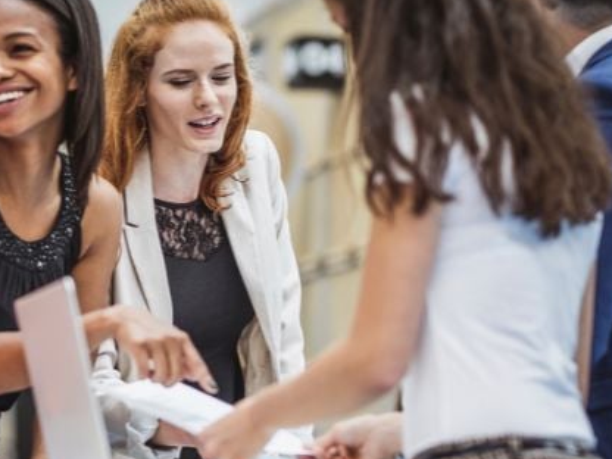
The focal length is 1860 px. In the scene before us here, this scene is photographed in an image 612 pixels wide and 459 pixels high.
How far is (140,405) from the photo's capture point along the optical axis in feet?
8.56

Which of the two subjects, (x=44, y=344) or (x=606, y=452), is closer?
(x=44, y=344)

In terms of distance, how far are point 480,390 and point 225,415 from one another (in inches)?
15.2

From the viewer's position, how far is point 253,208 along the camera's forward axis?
11.9 feet

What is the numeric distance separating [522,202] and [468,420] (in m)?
0.25

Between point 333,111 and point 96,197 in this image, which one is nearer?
point 96,197

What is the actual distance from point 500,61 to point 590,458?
47cm

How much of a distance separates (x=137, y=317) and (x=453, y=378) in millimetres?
606

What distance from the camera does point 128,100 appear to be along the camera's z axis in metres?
3.65

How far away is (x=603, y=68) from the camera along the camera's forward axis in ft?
9.24

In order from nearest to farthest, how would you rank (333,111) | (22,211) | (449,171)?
(449,171) → (22,211) → (333,111)

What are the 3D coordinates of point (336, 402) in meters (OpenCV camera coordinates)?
(0.03, 0.20, 2.15)

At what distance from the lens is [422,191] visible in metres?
2.07

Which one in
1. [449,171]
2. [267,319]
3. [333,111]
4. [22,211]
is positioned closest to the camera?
[449,171]

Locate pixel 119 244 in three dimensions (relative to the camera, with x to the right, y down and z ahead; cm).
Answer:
(-32, 3, 322)

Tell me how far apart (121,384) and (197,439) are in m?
0.40

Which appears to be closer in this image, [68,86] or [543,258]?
[543,258]

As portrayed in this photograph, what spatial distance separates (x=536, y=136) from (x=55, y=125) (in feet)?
3.67

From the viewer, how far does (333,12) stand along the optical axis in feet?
7.59

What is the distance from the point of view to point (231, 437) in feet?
7.48

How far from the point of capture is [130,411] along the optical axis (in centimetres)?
301

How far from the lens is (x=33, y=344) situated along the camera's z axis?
2.18 m

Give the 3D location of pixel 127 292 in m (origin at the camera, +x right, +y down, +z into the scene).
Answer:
(-0.33, 0.12, 3.41)
